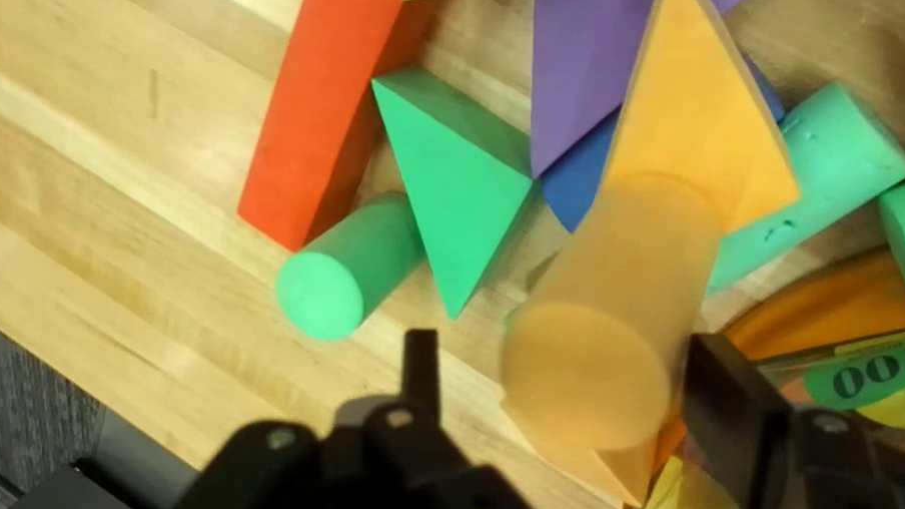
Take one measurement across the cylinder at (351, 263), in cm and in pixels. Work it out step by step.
True size ~ 3.5 cm
Edge pixels: (328, 231), (379, 302)
Size in the image = sqrt((379 - 328)**2 + (302 - 231)**2) = 87 px
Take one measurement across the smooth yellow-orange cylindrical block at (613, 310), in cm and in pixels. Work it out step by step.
True size ~ 3.6 cm
Edge pixels: (535, 288), (689, 332)
Size in the image = sqrt((689 - 535)**2 + (332 - 288)**2) = 160 px
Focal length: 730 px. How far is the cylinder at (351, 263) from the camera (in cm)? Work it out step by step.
Distance from the camera = focal length * true size / size in the image = 730 * 3.5 / 87 = 29.4 cm
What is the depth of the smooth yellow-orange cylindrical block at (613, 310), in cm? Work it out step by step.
Distance from the camera = focal length * true size / size in the image = 730 * 3.6 / 160 = 16.4 cm
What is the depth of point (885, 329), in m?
0.234
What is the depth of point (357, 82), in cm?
28.1
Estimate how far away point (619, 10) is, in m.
0.230
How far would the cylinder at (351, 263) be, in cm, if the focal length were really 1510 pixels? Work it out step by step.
Distance from the camera = focal length * true size / size in the image = 1510 * 3.5 / 87 = 60.7 cm
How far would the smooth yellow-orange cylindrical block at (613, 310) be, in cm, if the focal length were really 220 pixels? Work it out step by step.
Distance from the camera = focal length * true size / size in the image = 220 * 3.6 / 160 = 5.0 cm
